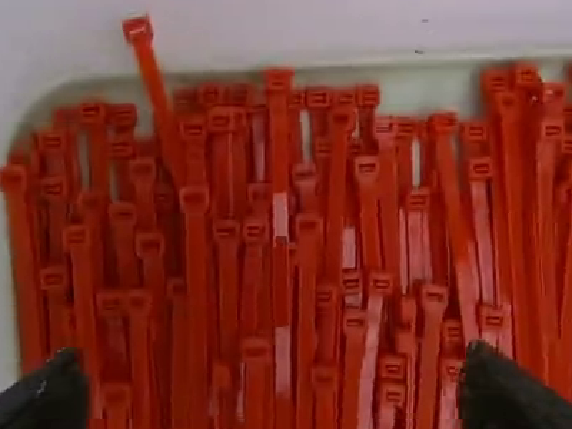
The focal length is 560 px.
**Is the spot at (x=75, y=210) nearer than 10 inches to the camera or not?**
Yes.

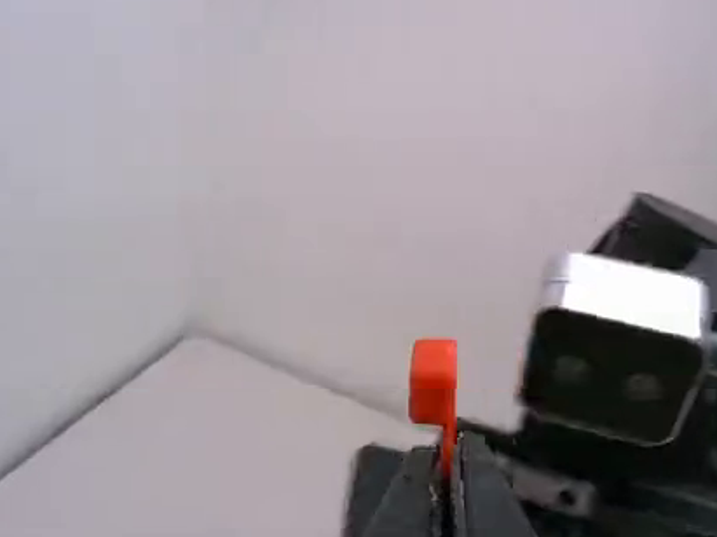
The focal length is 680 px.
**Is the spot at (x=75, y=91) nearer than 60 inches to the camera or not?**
Yes.

